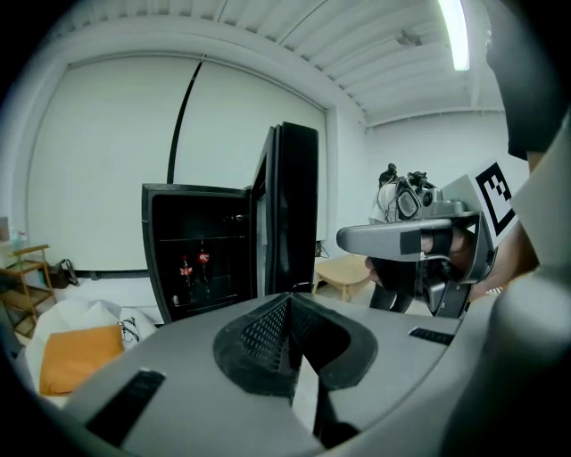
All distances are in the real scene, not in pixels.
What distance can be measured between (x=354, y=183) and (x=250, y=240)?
192.7cm

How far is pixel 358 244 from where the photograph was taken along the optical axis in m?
0.113

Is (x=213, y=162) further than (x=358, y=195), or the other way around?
(x=358, y=195)

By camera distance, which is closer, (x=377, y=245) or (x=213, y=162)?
(x=377, y=245)

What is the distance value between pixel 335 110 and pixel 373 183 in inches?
55.36

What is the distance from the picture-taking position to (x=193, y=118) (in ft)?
2.735

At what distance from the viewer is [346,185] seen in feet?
5.615

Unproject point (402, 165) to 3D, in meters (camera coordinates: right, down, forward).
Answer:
(1.988, -1.066, 1.761)

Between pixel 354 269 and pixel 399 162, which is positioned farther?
pixel 399 162

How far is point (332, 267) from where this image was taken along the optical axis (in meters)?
1.300

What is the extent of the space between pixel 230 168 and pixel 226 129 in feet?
1.233

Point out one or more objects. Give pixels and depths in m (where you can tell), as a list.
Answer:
- cabinet (192, 250): 0.568 m
- door (291, 204)

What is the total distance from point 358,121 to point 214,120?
231.2 cm

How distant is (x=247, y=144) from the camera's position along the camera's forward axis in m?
1.138

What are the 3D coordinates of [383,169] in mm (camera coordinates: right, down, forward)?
(1732, -1053, 2003)

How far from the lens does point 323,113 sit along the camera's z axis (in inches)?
64.81

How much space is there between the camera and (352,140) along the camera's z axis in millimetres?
1768

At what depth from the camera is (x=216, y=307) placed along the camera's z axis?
1.902ft
